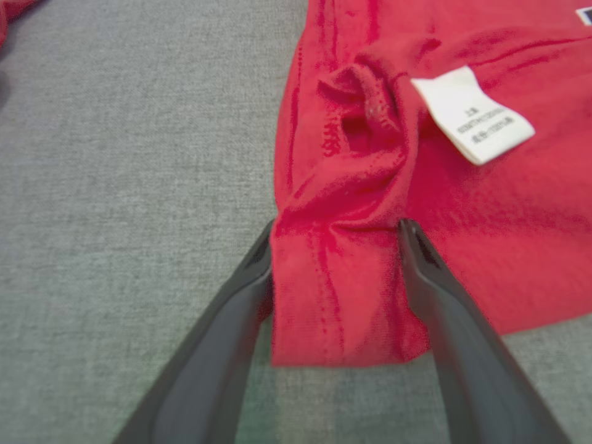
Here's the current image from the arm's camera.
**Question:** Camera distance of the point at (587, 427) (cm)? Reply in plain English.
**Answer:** In camera coordinates, the point at (587, 427) has a depth of 6.6 centimetres.

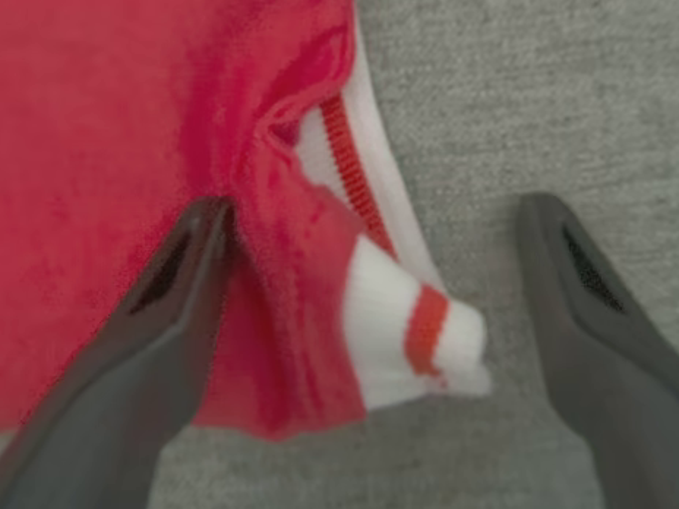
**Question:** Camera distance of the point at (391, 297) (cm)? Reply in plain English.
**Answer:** In camera coordinates, the point at (391, 297) has a depth of 9.2 centimetres.

